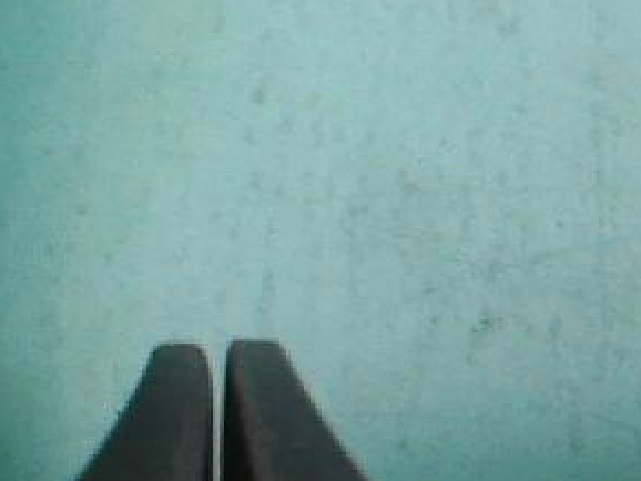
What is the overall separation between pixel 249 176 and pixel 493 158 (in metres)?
0.07

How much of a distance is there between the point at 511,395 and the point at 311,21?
0.10 meters

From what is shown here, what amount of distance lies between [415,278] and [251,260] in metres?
0.04

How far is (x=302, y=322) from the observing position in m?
0.26

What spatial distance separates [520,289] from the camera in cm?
28.4

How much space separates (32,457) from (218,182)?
0.08 m

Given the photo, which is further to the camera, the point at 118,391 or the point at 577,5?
the point at 577,5

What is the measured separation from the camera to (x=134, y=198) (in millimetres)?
256

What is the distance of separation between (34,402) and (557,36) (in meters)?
0.17

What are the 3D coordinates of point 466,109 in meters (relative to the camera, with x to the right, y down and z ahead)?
(0.038, -0.034, 0.289)

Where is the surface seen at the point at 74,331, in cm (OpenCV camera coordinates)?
(-5.5, 2.1, 24.6)

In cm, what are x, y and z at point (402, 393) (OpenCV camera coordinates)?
(1.9, 3.6, 26.9)

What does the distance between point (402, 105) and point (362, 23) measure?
0.079 ft

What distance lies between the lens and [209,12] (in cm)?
27.1

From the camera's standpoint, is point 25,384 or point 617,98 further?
point 617,98

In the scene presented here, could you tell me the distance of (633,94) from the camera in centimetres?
30.7

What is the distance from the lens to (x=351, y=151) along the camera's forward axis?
0.907 ft

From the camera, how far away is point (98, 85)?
258 millimetres

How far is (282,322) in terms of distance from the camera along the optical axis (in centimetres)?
26.3

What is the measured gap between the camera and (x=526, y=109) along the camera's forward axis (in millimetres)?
295

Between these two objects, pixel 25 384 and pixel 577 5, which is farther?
pixel 577 5
